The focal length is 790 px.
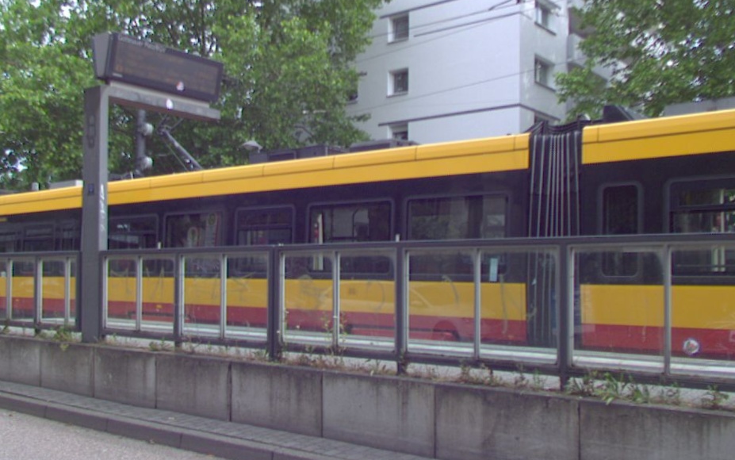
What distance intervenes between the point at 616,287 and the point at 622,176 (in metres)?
1.42

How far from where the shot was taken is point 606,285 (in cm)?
1071

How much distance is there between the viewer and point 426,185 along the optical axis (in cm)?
1261

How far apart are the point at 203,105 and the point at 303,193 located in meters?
4.87

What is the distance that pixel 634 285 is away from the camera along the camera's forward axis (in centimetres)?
1053

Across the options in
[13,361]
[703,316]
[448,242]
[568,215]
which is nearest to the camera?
[448,242]

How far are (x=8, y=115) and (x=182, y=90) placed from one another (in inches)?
1002

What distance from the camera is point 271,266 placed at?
21.2 ft

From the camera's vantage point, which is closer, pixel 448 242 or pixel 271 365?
pixel 448 242

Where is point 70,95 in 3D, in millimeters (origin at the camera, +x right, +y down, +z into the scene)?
(-11895, -5229, 30792)

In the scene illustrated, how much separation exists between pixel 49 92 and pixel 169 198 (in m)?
18.6

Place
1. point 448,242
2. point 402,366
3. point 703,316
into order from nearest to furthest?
1. point 448,242
2. point 402,366
3. point 703,316

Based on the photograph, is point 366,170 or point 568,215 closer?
point 568,215

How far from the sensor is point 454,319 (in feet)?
39.5

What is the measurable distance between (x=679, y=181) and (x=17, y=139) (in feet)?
91.4

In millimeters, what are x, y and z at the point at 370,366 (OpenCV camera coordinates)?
(15, 977, 5859)

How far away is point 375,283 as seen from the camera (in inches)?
505

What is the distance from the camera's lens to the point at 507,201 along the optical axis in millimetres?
11638

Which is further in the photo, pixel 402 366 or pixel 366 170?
pixel 366 170

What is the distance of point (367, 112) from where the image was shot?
42131 mm

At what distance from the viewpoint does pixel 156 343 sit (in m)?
7.96

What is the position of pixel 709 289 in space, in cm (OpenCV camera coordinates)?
(410, 70, 999)

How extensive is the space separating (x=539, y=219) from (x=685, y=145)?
2.16 meters
